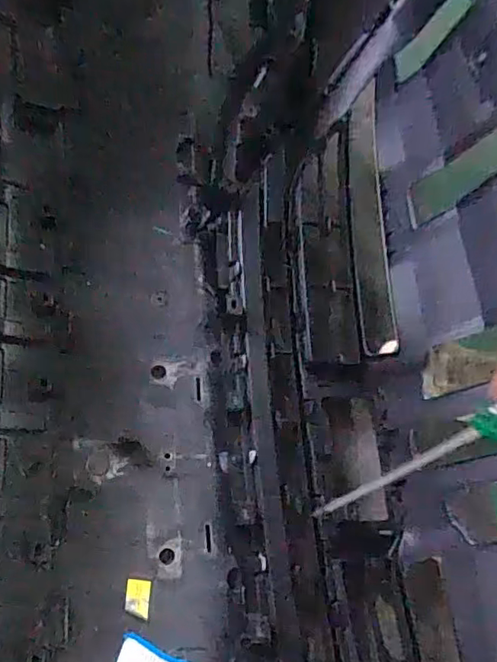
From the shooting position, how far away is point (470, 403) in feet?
2.202

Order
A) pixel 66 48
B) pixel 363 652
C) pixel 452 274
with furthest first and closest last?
pixel 66 48 → pixel 452 274 → pixel 363 652

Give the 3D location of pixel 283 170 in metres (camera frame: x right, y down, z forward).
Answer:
(0.038, -0.208, 0.799)

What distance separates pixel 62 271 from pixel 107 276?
57mm

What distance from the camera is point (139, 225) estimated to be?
734 millimetres

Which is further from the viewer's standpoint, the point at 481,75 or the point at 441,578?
the point at 481,75

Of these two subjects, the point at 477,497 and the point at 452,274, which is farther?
the point at 452,274

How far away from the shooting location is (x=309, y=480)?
63.0 cm

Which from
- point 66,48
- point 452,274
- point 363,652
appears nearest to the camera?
point 363,652

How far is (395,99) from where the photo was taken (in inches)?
32.01

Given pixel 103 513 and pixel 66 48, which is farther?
pixel 66 48

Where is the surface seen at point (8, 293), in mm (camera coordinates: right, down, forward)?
(-294, -43, 636)

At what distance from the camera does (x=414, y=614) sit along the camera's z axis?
0.584 m

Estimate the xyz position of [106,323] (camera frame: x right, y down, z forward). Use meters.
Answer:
(-0.182, -0.006, 0.674)

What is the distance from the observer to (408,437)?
0.669 metres

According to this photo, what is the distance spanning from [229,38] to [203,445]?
570 millimetres

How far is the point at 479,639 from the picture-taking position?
20.85 inches

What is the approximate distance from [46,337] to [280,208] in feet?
1.184

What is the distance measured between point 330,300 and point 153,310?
23.2 centimetres

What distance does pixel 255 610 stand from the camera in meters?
0.553

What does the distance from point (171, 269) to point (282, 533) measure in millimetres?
364

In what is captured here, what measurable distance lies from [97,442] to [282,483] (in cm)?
22.1

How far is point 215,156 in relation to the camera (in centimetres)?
77.1
